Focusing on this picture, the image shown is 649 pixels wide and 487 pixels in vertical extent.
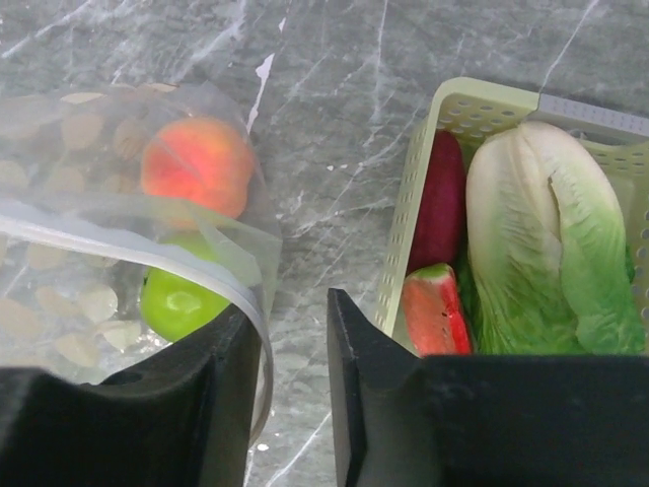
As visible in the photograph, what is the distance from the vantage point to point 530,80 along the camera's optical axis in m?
0.356

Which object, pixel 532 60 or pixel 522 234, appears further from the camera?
pixel 532 60

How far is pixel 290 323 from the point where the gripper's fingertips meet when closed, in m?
0.204

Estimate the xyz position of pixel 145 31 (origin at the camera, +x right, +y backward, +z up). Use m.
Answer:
(-0.138, -0.331, 0.163)

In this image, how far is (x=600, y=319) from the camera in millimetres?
254

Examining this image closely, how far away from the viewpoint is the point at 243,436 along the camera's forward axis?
0.107 m

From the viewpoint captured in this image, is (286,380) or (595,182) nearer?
(595,182)

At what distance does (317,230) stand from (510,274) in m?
0.142

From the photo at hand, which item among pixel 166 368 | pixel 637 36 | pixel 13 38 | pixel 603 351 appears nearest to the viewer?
pixel 166 368

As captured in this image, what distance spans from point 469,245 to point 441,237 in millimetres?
19

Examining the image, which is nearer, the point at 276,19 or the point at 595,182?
the point at 595,182

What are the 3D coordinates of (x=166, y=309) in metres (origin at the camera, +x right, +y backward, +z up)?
(-0.098, -0.270, -0.041)

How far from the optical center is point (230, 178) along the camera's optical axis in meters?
0.278

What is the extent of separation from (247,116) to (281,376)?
206 mm

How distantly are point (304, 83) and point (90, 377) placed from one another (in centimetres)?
28.1

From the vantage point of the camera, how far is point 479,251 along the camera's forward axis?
293mm

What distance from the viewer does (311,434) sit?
35.1cm

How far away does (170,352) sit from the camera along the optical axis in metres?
0.088

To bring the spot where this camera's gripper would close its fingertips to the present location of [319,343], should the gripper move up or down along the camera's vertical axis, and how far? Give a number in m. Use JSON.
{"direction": "down", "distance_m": 0.061}

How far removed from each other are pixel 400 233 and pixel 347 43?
0.159 meters

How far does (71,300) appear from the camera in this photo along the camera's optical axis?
1.080ft

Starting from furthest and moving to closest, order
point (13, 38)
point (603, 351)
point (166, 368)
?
point (13, 38) → point (603, 351) → point (166, 368)

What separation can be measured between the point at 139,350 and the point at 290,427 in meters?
0.133

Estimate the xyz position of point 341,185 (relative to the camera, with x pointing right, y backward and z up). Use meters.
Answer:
(0.013, -0.347, 0.046)

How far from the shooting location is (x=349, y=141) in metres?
0.346

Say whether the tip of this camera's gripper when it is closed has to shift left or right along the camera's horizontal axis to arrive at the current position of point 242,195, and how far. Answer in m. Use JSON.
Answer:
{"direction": "left", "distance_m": 0.044}

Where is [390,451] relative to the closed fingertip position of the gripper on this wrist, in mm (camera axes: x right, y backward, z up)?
(17, 99, -6)
